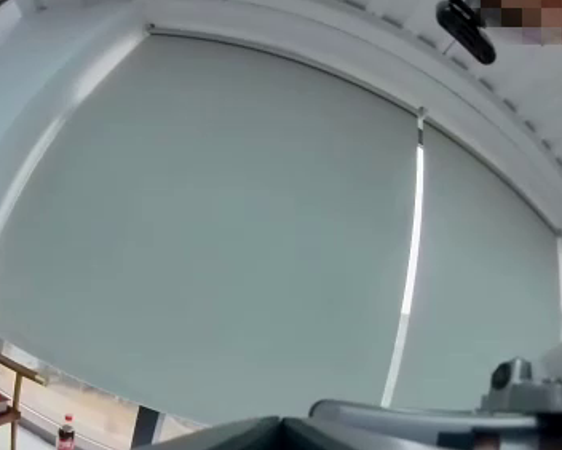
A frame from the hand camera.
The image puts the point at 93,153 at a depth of 35.3 inches.
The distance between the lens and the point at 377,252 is 37.1 inches.
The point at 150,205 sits 33.3 inches from the camera.
